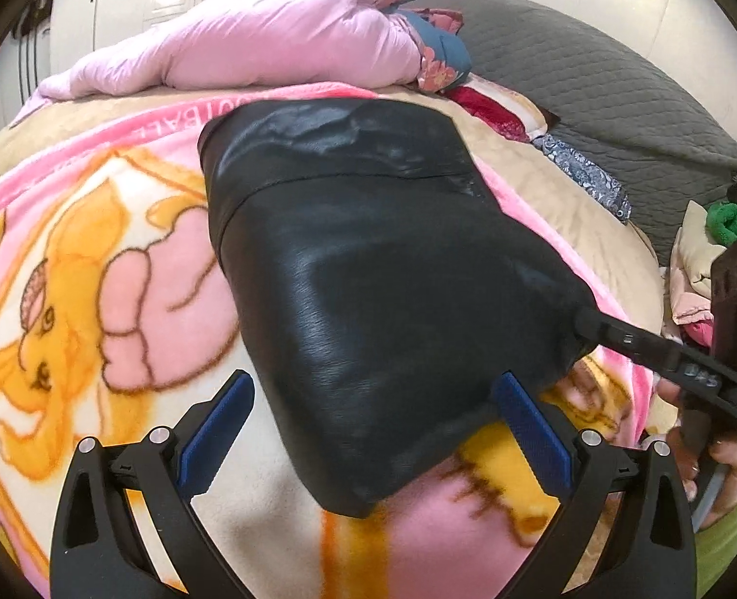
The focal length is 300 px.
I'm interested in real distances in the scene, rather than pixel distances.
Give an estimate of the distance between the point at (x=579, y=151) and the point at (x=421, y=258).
Roughly 109.9 centimetres in a straight line.

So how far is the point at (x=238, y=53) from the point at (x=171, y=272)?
Somewhere around 57.4 centimetres.

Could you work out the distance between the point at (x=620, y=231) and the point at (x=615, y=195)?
I'd say 21.4 centimetres.

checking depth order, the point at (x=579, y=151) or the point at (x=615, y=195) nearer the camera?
The point at (x=615, y=195), it seems.

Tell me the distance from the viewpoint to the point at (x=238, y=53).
I'd estimate 43.8 centimetres.

